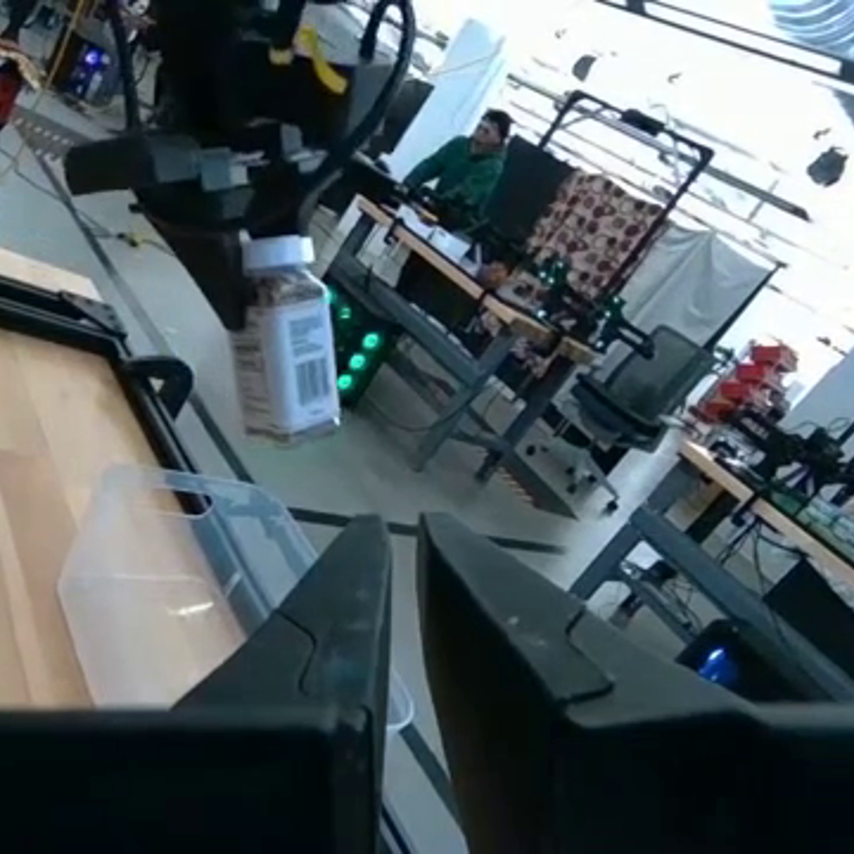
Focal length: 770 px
Q: Would moving the gripper 22 centimeters in its pointing direction leave it still before the jar located at (281, 340)? Return JSON.
A: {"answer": true}
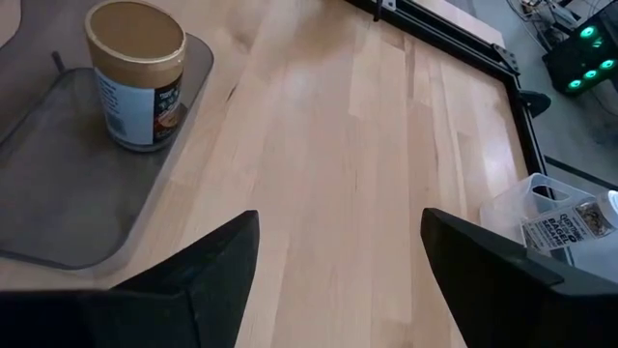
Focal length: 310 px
Q: Would moving the gripper 20 centimeters in its pointing direction leave it still before the labelled jar located at (575, 221)? Return JSON.
A: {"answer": true}
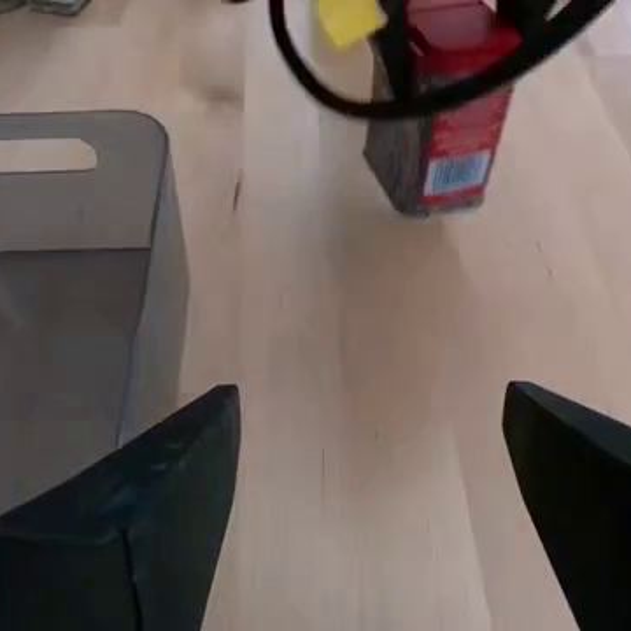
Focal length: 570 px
Q: Would moving the gripper 22 centimeters in its pointing direction leave it still before the grey tray located at (20, 333)? Return JSON.
A: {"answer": false}
